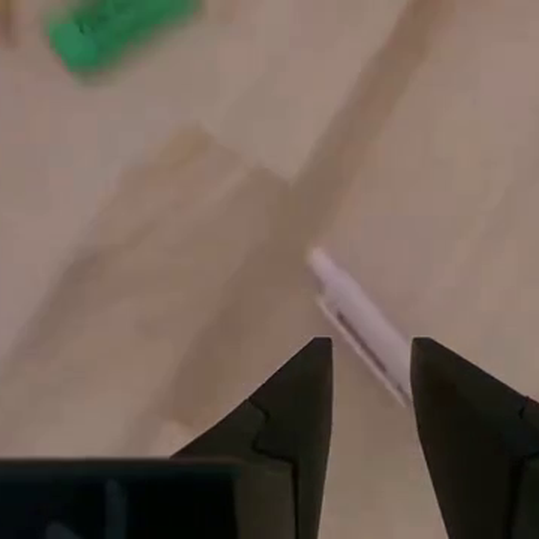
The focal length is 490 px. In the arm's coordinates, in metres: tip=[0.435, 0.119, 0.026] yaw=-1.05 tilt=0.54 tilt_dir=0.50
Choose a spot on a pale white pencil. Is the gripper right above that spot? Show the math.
Pale white pencil: at (360, 321)
Spot straight below the gripper: (369, 358)
Offset right in the picture ≈ -0.003 m
Offset up in the picture ≈ 0.011 m
Picture right, in the arm's axes = (cos(yaw), sin(yaw)) = (cos(-1.05), sin(-1.05)) = (0.498, -0.867)
Picture up, in the arm's axes = (-sin(yaw), cos(yaw)) = (0.867, 0.498)
Move = offset right × picture right + offset up × picture up = -0.003 × (0.498, -0.867) + 0.011 × (0.867, 0.498) = (0.008, 0.008) m
Target = tip + move = (0.435, 0.119) + (0.008, 0.008) = (0.443, 0.127) m
Distance to move = √(0.008² + 0.008²) = 0.011 m
Lined up (within 0.02 m)? 0.011 < 0.02, so yes
